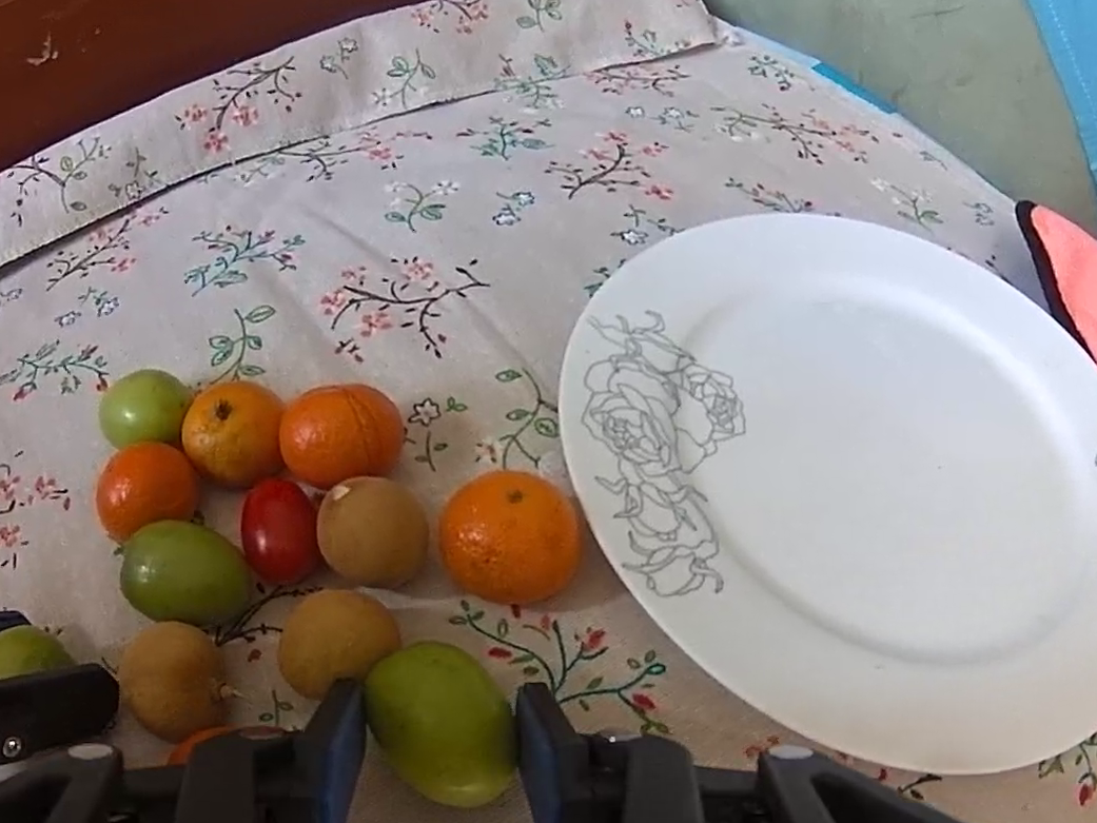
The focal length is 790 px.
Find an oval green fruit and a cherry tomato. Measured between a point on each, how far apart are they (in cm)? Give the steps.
Oval green fruit: at (444, 726), depth ≈ 13.5 cm
Cherry tomato: at (279, 522), depth ≈ 20.1 cm
Difference across the image ≈ 5.5 cm
Depth difference = 20.1 - 13.5 = 6.6 cm
Distance = √(difference across the image² + depth difference²) = √(5.5² + 6.6²) = 8.6 cm
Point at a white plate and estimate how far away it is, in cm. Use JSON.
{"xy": [847, 465], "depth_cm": 20.7}
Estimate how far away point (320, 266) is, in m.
0.279
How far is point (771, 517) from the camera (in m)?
0.200
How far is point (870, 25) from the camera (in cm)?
31.9
